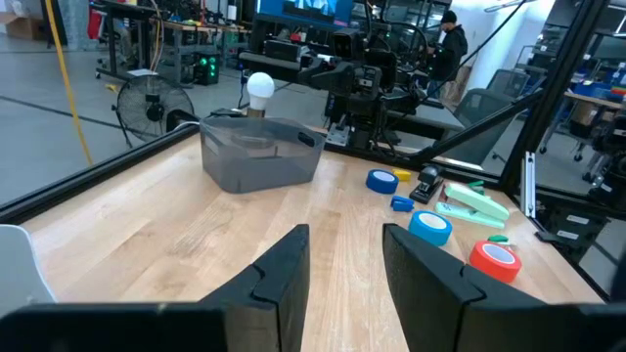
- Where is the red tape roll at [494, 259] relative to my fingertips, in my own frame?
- 0.231 meters to the right; 0.191 meters down; 0.267 meters forward.
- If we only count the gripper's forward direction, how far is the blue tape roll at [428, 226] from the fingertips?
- 0.324 meters.
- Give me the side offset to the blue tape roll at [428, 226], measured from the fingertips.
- 0.158 meters to the right.
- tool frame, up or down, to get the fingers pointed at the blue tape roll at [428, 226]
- Down.
